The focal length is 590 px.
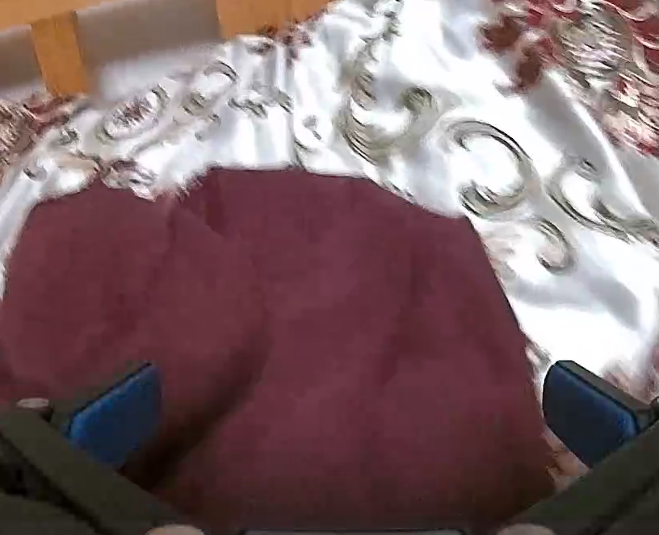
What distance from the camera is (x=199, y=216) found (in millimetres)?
342

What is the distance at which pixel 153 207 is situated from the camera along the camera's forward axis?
35.8 cm

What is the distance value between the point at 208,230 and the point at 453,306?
0.499ft

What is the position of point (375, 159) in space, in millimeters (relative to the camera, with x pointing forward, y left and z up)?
(355, -27, 65)

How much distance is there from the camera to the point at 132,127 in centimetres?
47.1

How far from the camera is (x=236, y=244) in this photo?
0.322 metres

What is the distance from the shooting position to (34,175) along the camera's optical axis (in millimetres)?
430

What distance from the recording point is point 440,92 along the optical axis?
35.1 cm

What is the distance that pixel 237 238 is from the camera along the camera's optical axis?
326 millimetres

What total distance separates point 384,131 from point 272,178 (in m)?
0.077

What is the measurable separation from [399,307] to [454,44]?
0.647 feet

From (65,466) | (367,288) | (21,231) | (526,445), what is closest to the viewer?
(65,466)

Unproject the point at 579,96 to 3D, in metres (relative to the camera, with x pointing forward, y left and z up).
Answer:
(0.296, -0.135, 0.091)

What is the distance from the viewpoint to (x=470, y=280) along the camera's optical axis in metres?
0.242

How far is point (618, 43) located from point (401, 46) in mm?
147

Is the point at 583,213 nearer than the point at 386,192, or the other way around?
the point at 583,213

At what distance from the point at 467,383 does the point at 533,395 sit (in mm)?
26

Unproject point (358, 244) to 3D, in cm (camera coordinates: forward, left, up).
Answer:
(29.5, -1.4, 1.1)

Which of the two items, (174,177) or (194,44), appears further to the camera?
(194,44)

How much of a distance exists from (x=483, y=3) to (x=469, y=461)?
11.26 inches

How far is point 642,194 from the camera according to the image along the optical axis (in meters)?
0.271

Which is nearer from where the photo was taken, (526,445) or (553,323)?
(526,445)

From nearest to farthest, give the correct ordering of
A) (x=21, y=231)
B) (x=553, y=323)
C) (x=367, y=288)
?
(x=553, y=323) → (x=367, y=288) → (x=21, y=231)
